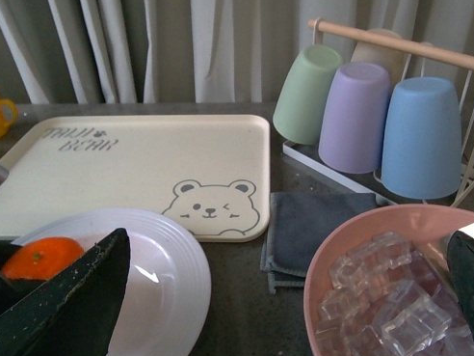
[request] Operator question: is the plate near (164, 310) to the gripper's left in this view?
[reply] Yes
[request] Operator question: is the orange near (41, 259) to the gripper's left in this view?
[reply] Yes
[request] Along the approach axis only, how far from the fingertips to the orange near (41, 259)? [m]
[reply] It's 0.152 metres.
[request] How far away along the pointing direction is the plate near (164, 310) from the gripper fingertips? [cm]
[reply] 14.1 centimetres from the fingertips.
